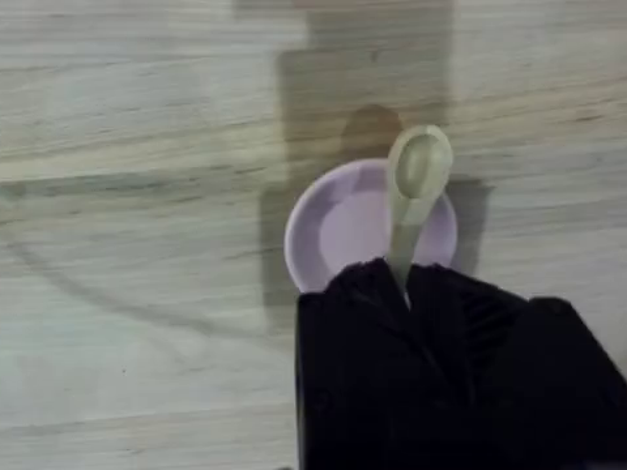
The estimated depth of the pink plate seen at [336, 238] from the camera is 22.3 centimetres.
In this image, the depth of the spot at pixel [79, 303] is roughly 22.7 centimetres.
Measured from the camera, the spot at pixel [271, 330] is 24.5 centimetres away.
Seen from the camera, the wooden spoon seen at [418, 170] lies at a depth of 19.9 centimetres.
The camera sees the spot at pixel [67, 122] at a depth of 19.5 centimetres.
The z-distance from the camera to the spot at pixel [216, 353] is 24.6 centimetres.
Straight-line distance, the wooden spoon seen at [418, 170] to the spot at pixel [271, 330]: 11.0 centimetres.
